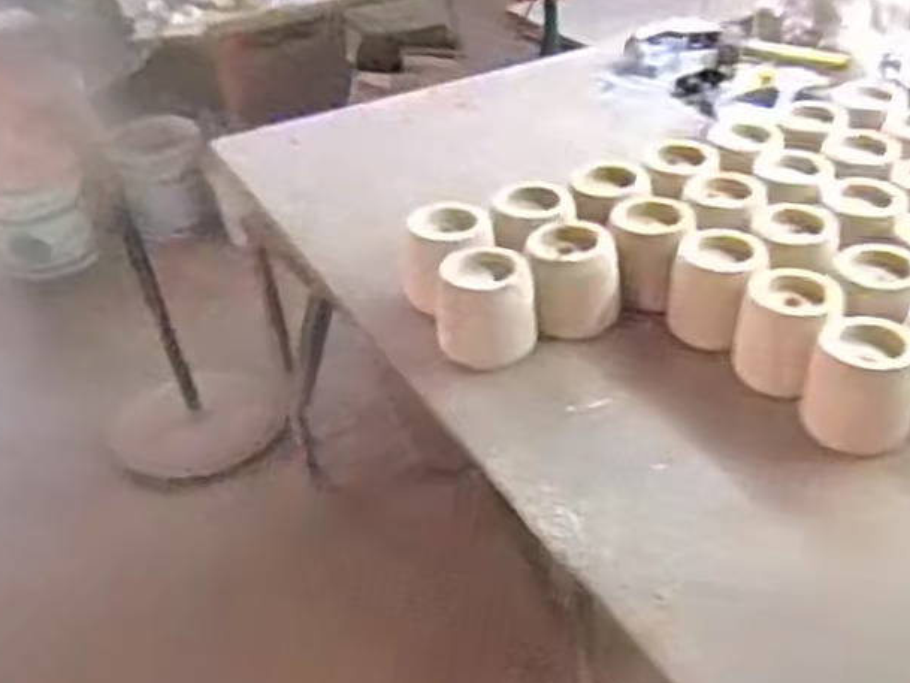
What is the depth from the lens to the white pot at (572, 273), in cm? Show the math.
Edges: (572, 219), (572, 341)
Actual size across the view: about 17.3 cm
Apparent size = 341 - 219 = 122 px
Focal length: about 1040 px
Depth = focal length * actual size / apparent size = 1040 * 17.3 / 122 = 147.5 cm
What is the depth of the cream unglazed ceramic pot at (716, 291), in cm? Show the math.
Edges: (735, 229), (683, 343)
Actual size across the view: about 17.3 cm
Apparent size = sqrt((735 - 683)^2 + (343 - 229)^2) = 125 px
Depth = focal length * actual size / apparent size = 1040 * 17.3 / 125 = 143.9 cm
